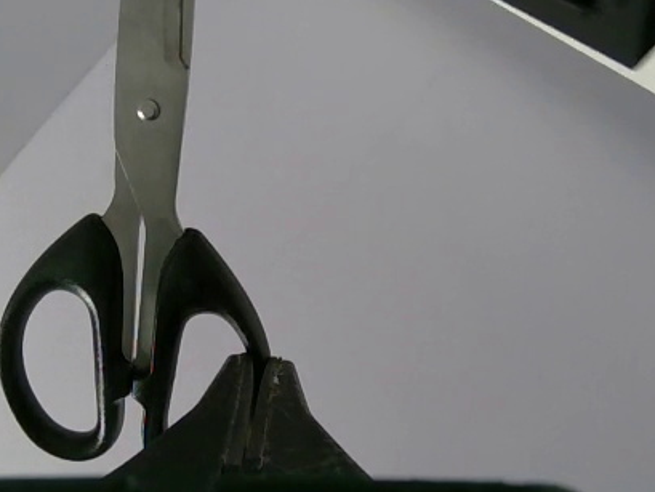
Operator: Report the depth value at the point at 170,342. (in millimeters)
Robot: Roughly 148 millimeters from the viewpoint.
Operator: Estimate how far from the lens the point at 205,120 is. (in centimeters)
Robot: Looks like 55.9 centimeters.
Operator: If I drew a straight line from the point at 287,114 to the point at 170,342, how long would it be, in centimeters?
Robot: Around 40.9 centimeters, point to point.
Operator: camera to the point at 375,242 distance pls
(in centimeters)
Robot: Roughly 47.6 centimeters.
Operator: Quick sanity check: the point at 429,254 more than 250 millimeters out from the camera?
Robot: yes
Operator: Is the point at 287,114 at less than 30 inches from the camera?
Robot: yes
